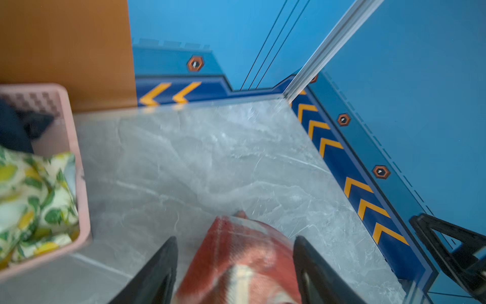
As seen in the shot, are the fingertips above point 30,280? yes
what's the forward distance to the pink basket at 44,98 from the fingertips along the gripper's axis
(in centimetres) 23.9
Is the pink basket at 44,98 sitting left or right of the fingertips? left
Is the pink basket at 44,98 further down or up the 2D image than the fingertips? up
